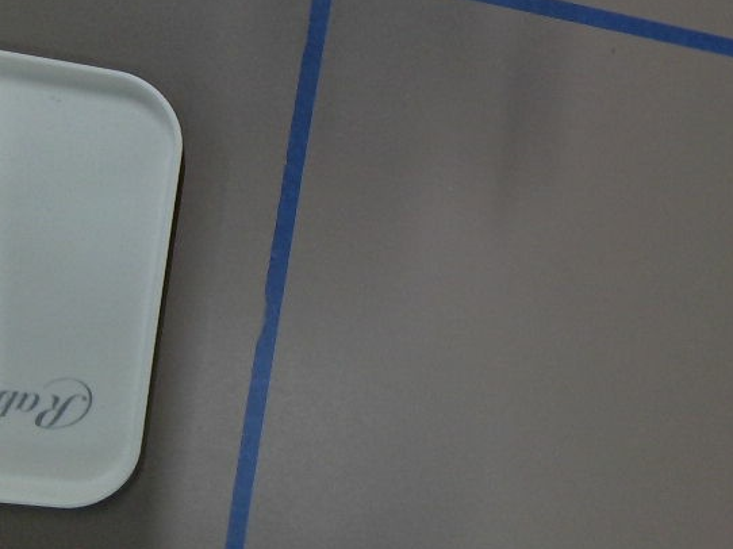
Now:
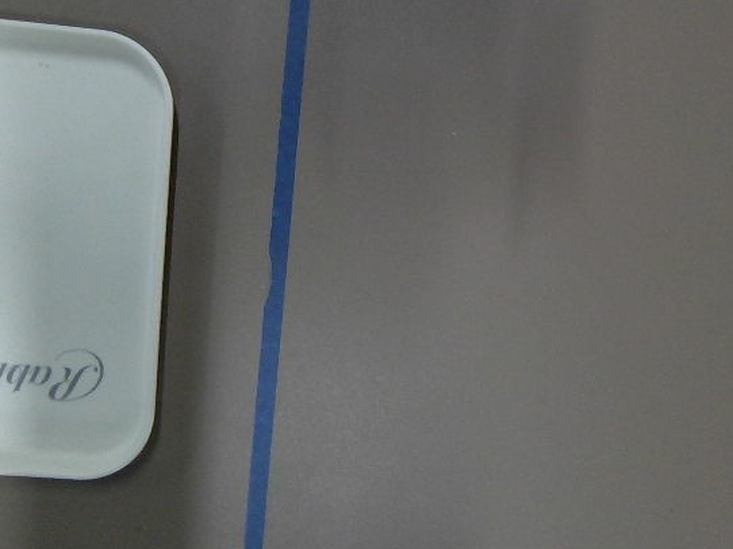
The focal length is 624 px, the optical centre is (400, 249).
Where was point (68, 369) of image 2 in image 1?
[56, 397]
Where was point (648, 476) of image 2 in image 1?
[608, 518]
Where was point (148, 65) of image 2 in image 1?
[159, 106]
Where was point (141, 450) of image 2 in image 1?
[125, 481]
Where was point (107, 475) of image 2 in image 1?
[89, 504]
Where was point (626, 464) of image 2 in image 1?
[589, 506]
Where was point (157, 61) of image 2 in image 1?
[169, 103]
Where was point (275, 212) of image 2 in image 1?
[273, 254]
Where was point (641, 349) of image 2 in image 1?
[609, 399]
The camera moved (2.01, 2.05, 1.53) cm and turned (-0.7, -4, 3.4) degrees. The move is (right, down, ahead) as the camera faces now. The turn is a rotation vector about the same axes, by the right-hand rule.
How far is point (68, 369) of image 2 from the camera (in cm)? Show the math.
Same point in image 1: (56, 397)
Lens distortion: small
Corrected for the turn = (56, 397) rotated by (0.7, 4, -3.4) degrees = (120, 402)
Shift in x = 120 − 68 = 52 px
Pixels from centre = 120 − 400 = -280 px
Depth = (focal length × move right − pixels from centre × move ahead) / shift = (624 × 2.01 − (-280) × 1.53) / 52 = (1254.24 − (-428.4)) / 52 = 1682.64 / 52 = 32.4 cm
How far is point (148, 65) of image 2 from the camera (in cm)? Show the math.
Same point in image 1: (159, 106)
Lens distortion: small
Corrected for the turn = (159, 106) rotated by (0.7, 4, -3.4) degrees = (199, 115)
Shift in x = 199 − 148 = 51 px
Pixels from centre = 199 − 400 = -201 px
Depth = (focal length × move right − pixels from centre × move ahead) / shift = (624 × 2.01 − (-201) × 1.53) / 51 = (1254.24 − (-307.53)) / 51 = 1561.77 / 51 = 30.6 cm
